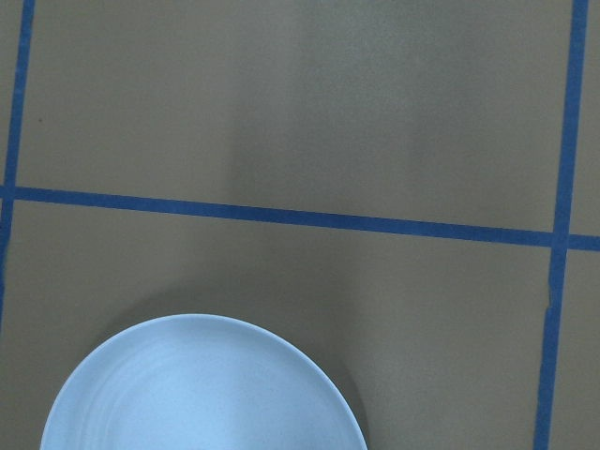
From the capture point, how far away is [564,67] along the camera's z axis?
292mm

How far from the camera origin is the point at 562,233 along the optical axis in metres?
0.291

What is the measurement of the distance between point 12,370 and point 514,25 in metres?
0.446

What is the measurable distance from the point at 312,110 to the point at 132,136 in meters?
0.135

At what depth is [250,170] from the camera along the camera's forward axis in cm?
31.4

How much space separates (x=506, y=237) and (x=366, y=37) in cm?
17.0

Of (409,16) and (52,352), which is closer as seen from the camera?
(409,16)

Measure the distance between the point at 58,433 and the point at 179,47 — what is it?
29.1 cm

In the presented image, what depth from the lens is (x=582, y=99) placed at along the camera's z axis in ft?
0.953

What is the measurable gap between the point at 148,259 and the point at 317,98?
0.170 meters

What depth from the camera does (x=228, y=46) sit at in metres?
0.316

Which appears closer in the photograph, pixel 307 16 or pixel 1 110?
pixel 307 16

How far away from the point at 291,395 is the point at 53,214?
8.76 inches

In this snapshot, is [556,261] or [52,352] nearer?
[556,261]

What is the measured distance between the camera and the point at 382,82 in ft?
0.998

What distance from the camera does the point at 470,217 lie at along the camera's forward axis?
297mm

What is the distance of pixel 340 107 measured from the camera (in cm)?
30.7

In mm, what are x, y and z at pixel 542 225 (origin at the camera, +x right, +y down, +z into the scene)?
(163, 1, 293)

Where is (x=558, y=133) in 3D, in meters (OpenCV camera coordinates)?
(0.173, -0.061, 0.292)

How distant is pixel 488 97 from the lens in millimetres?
297

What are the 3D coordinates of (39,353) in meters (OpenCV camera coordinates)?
(-0.200, 0.100, 0.330)
